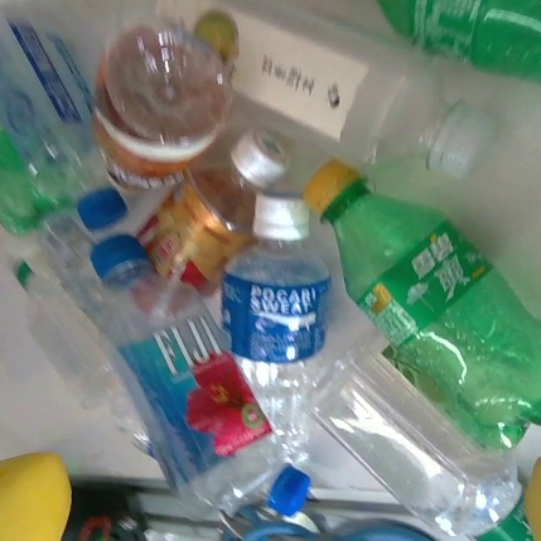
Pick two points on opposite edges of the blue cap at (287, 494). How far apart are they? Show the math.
True size ≈ 2.8 cm
Edges: (279, 512), (299, 472)
Apparent size = √((299 − 279)² + (512 − 472)²) = 45 px
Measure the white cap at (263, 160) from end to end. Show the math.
True size ≈ 2.9 cm
Edges: (241, 138), (279, 177)
Apparent size = √((279 − 241)² + (177 − 138)²) = 54 px
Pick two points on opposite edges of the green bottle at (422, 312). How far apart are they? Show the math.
True size ≈ 5.8 cm
Edges: (391, 344), (481, 256)
Apparent size = √((481 − 391)² + (344 − 256)²) = 126 px
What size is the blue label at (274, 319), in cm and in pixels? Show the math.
True size ≈ 5.7 cm
Edges: (223, 317), (325, 322)
Apparent size = √((325 − 223)² + (322 − 317)²) = 102 px
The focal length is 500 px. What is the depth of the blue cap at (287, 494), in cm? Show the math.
Depth = focal length × true size / apparent size = 500 × 2.8 / 45 = 31.1 cm
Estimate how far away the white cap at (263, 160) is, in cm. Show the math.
Depth = focal length × true size / apparent size = 500 × 2.9 / 54 = 26.9 cm
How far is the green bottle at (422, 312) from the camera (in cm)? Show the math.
Depth = focal length × true size / apparent size = 500 × 5.8 / 126 = 23.0 cm
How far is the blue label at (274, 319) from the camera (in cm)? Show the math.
Depth = focal length × true size / apparent size = 500 × 5.7 / 102 = 27.9 cm
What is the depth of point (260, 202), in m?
0.27
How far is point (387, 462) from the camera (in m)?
0.25
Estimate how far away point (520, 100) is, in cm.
23.1
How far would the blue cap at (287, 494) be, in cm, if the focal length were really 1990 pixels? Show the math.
Depth = focal length × true size / apparent size = 1990 × 2.8 / 45 = 123.8 cm
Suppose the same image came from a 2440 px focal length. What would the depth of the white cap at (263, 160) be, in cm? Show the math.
Depth = focal length × true size / apparent size = 2440 × 2.9 / 54 = 131.0 cm
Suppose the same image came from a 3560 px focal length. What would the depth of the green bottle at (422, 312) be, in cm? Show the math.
Depth = focal length × true size / apparent size = 3560 × 5.8 / 126 = 163.9 cm
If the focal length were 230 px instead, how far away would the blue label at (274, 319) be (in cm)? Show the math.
Depth = focal length × true size / apparent size = 230 × 5.7 / 102 = 12.9 cm
